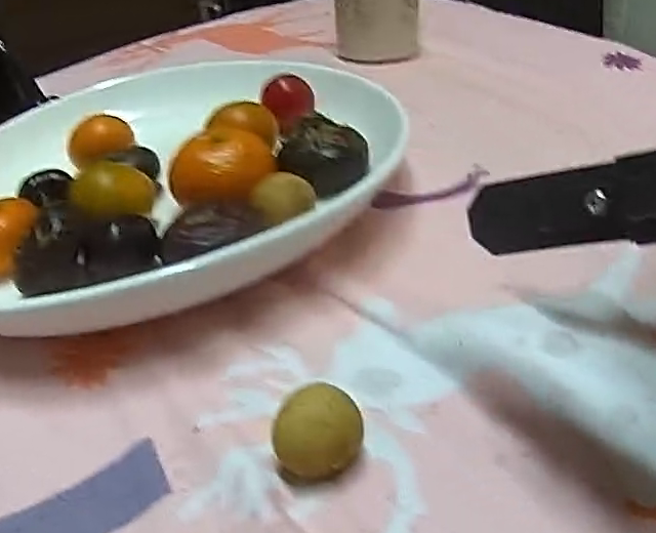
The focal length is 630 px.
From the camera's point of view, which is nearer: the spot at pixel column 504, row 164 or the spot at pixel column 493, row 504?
The spot at pixel column 493, row 504
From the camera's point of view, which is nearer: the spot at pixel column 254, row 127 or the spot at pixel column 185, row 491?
The spot at pixel column 185, row 491
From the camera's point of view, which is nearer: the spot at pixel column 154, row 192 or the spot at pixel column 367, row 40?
The spot at pixel column 154, row 192
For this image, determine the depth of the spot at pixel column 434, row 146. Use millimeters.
335 mm
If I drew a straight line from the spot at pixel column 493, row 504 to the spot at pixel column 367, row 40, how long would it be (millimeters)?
391 mm
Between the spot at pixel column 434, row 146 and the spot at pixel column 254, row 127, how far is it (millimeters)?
100 mm
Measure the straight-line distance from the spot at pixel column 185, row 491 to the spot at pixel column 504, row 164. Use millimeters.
227 mm
